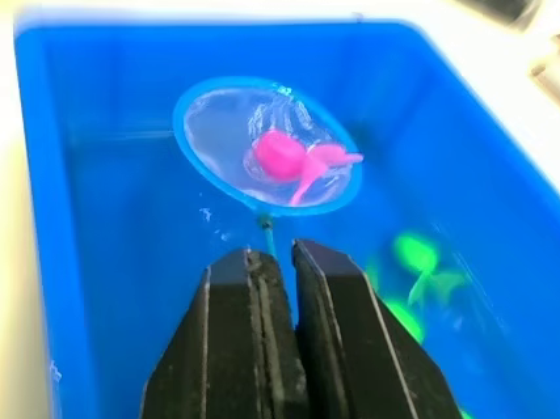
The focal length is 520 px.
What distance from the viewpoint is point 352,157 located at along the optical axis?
210mm

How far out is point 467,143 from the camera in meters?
0.246

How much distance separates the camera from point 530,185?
22.1 cm

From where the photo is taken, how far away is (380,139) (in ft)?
0.953

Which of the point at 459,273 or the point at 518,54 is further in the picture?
the point at 518,54

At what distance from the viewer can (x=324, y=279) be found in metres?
0.074

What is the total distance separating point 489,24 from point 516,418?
1.218ft

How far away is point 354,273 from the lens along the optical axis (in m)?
0.077

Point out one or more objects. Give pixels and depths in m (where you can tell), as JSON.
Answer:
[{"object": "magenta fish", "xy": [294, 161], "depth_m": 0.213}, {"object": "net", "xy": [265, 144]}]

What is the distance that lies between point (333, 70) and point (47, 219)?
6.70 inches

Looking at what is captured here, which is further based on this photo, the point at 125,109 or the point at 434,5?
the point at 434,5

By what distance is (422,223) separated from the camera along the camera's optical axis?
0.264 meters

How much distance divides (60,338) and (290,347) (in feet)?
0.272

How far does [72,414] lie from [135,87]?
5.82 inches

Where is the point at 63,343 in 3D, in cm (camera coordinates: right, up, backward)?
(-5.4, -3.3, -12.4)

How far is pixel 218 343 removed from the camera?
0.207 feet

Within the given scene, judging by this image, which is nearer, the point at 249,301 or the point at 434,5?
the point at 249,301

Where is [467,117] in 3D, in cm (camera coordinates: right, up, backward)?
(8.7, 4.3, -24.4)
